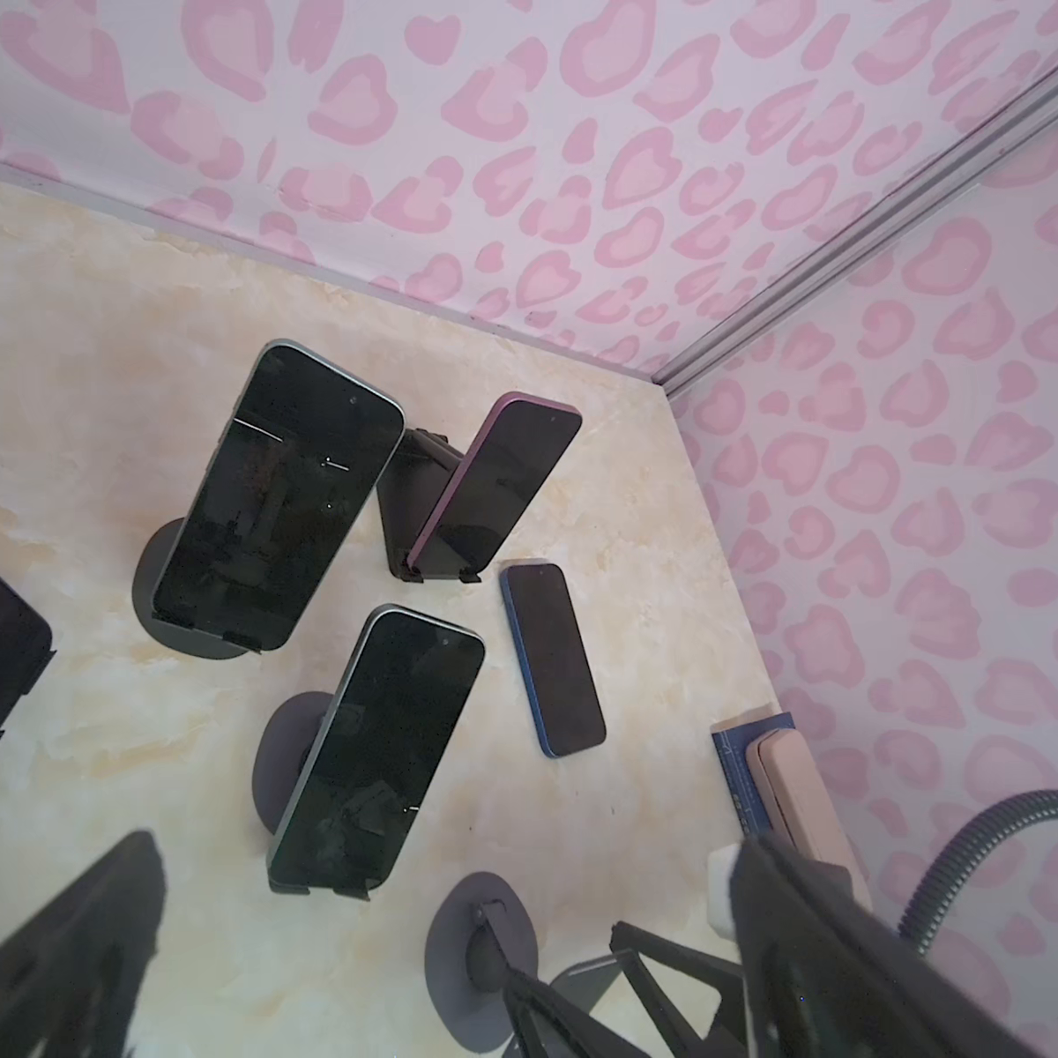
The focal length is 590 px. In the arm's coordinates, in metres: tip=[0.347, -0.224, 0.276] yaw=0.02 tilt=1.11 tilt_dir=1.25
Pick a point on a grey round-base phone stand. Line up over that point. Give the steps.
Grey round-base phone stand: at (483, 938)
Going straight down, the gripper lands at: (126, 897)
Offset right in the image ≈ 0.205 m
Offset up in the image ≈ -0.020 m
Image right, in the arm's axes = (cos(yaw), sin(yaw)) = (cos(0.02), sin(0.02)) = (1.000, 0.020)
Image up, in the arm's axes = (-sin(yaw), cos(yaw)) = (-0.020, 1.000)
Move = offset right · image right + offset up · image up = 0.205 · (1.000, 0.020) + (-0.020) · (-0.020, 1.000) = (0.205, -0.016) m
Target = tip + move = (0.347, -0.224) + (0.205, -0.016) = (0.552, -0.240) m
Length of the move = √(0.205² + (-0.016)²) = 0.206 m
Lined up to begin with (within 0.02 m)? 0.206 ≥ 0.02, so no
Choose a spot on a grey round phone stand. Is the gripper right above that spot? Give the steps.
Grey round phone stand: at (295, 721)
Going straight down, the gripper lands at: (126, 897)
Offset right in the image ≈ 0.073 m
Offset up in the image ≈ 0.087 m
Image right, in the arm's axes = (cos(yaw), sin(yaw)) = (cos(0.02), sin(0.02)) = (1.000, 0.020)
Image up, in the arm's axes = (-sin(yaw), cos(yaw)) = (-0.020, 1.000)
Move = offset right · image right + offset up · image up = 0.073 · (1.000, 0.020) + 0.087 · (-0.020, 1.000) = (0.071, 0.088) m
Target = tip + move = (0.347, -0.224) + (0.071, 0.088) = (0.418, -0.136) m
Length of the move = √(0.071² + 0.088²) = 0.113 m
Lined up (within 0.02 m)? 0.113 ≥ 0.02, so no
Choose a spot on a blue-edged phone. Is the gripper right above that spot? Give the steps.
Blue-edged phone: at (536, 589)
Going straight down, the gripper lands at: (126, 897)
Offset right in the image ≈ 0.266 m
Offset up in the image ≈ 0.213 m
Image right, in the arm's axes = (cos(yaw), sin(yaw)) = (cos(0.02), sin(0.02)) = (1.000, 0.020)
Image up, in the arm's axes = (-sin(yaw), cos(yaw)) = (-0.020, 1.000)
Move = offset right · image right + offset up · image up = 0.266 · (1.000, 0.020) + 0.213 · (-0.020, 1.000) = (0.262, 0.218) m
Target = tip + move = (0.347, -0.224) + (0.262, 0.218) = (0.609, -0.006) m
Length of the move = √(0.262² + 0.218²) = 0.341 m
Lined up (within 0.02 m)? 0.341 ≥ 0.02, so no
